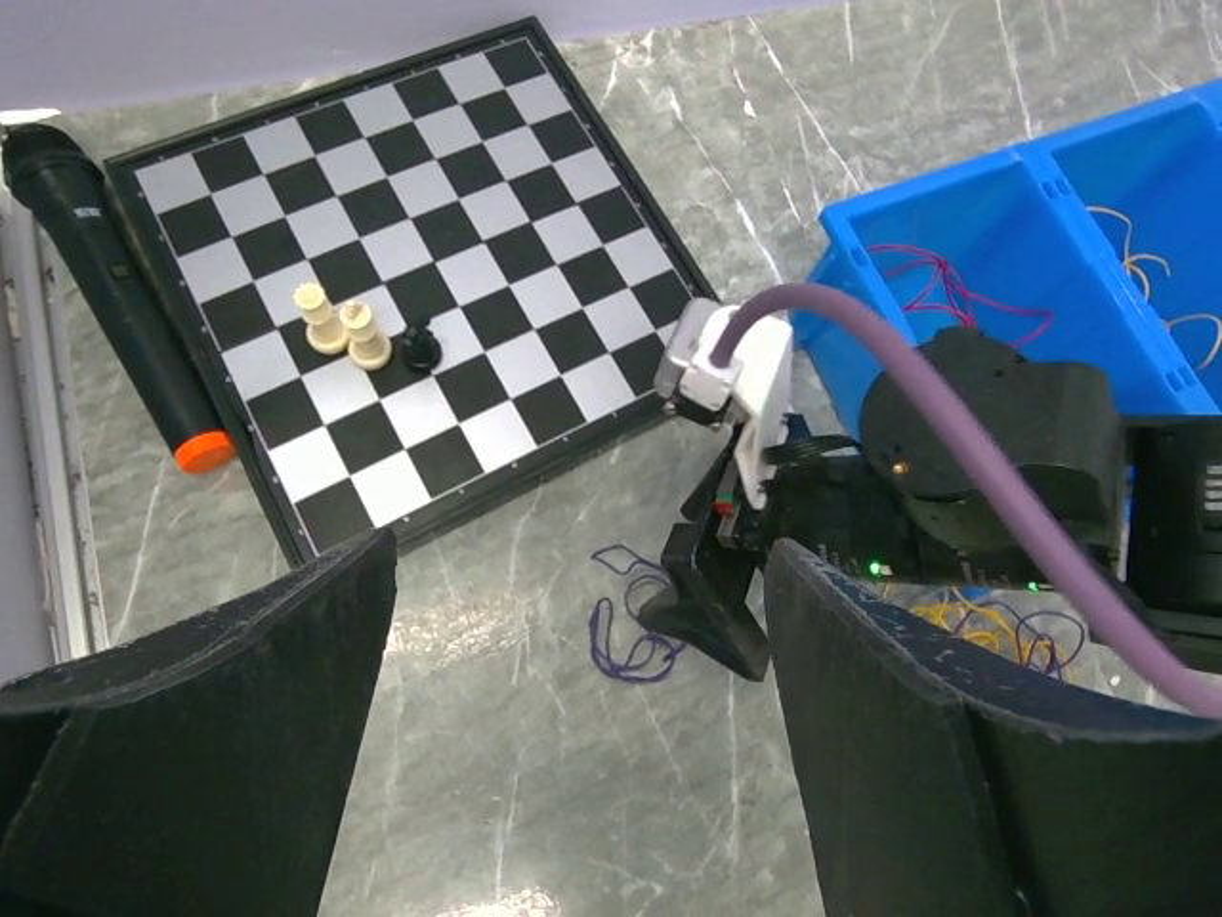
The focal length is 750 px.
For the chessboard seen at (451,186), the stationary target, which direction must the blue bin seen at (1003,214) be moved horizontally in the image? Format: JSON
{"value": "left"}
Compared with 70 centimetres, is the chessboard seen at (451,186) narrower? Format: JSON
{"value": true}
